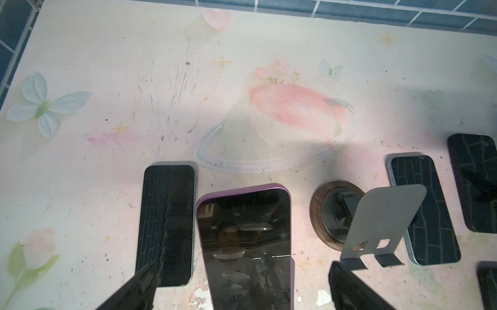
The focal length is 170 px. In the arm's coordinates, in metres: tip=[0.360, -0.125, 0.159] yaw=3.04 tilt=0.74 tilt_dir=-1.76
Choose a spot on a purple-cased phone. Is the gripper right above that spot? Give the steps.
Purple-cased phone: pixel (243, 236)
Spot straight below the gripper: (235, 255)
Error right in the image ≈ 0.006 m
Error up in the image ≈ 0.013 m
Image right, in the arm's axes = (cos(yaw), sin(yaw)) = (cos(3.04), sin(3.04)) = (-0.995, 0.101)
Image up, in the arm's axes = (-sin(yaw), cos(yaw)) = (-0.101, -0.995)
Move = error right * image right + error up * image up = 0.006 * (-0.995, 0.101) + 0.013 * (-0.101, -0.995) = (-0.007, -0.012) m
New position = tip + move = (0.360, -0.125) + (-0.007, -0.012) = (0.353, -0.137) m
Length of the move = sqrt((-0.007)^2 + (-0.012)^2) = 0.014 m
Lined up (within 0.02 m)? 0.014 < 0.02, so yes
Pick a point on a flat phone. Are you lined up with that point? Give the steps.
Flat phone: pixel (166, 223)
Spot straight below the gripper: (235, 255)
Error right in the image ≈ -0.088 m
Error up in the image ≈ 0.022 m
Image right, in the arm's axes = (cos(yaw), sin(yaw)) = (cos(3.04), sin(3.04)) = (-0.995, 0.101)
Image up, in the arm's axes = (-sin(yaw), cos(yaw)) = (-0.101, -0.995)
Move = error right * image right + error up * image up = -0.088 * (-0.995, 0.101) + 0.022 * (-0.101, -0.995) = (0.085, -0.031) m
New position = tip + move = (0.360, -0.125) + (0.085, -0.031) = (0.445, -0.156) m
Length of the move = sqrt(0.085^2 + (-0.031)^2) = 0.090 m
Lined up (within 0.02 m)? 0.090 >= 0.02, so no
